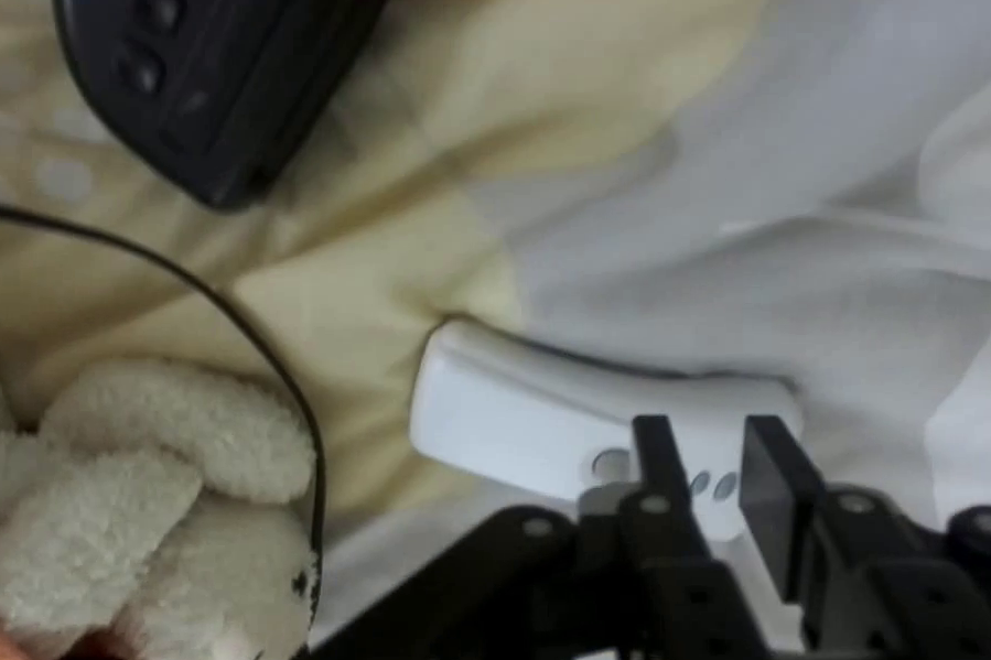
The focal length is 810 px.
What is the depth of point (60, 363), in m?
0.248
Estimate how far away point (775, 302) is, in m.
0.261
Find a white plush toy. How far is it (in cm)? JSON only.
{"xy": [207, 538], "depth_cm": 24.2}
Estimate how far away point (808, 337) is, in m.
0.270
